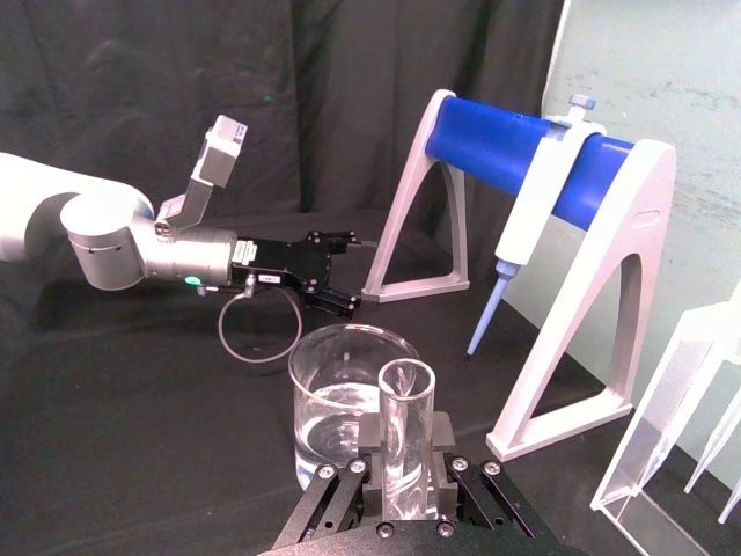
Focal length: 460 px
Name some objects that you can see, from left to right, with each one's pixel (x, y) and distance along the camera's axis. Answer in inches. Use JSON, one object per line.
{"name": "clear glass beaker", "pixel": [334, 370], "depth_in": 14.8}
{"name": "white and blue pipette", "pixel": [558, 150], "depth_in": 13.7}
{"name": "blue and white pipette stand", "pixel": [617, 191], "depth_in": 12.5}

